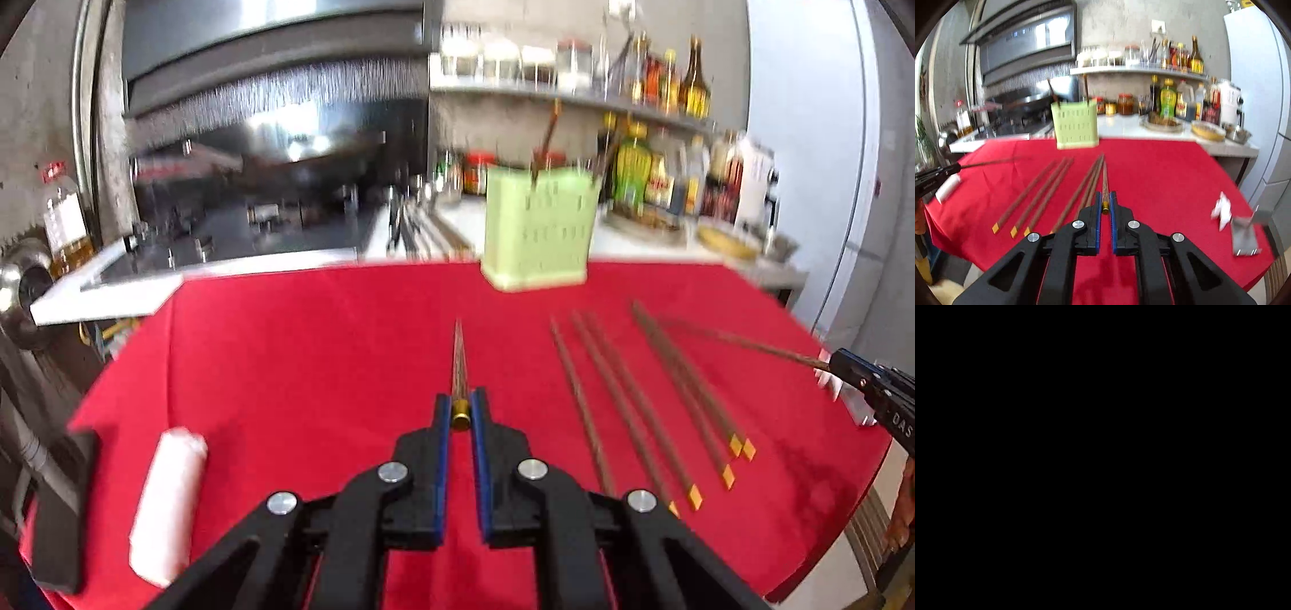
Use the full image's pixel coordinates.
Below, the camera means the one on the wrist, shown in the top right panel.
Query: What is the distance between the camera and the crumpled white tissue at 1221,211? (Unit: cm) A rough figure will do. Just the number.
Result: 18
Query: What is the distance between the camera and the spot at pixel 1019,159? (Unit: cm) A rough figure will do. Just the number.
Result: 41
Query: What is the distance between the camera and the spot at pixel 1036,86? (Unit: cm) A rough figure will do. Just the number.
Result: 86
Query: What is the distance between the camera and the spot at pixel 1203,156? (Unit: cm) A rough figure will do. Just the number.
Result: 38
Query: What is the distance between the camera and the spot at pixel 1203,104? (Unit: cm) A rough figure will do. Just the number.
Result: 62
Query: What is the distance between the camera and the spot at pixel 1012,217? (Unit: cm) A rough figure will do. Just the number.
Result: 21
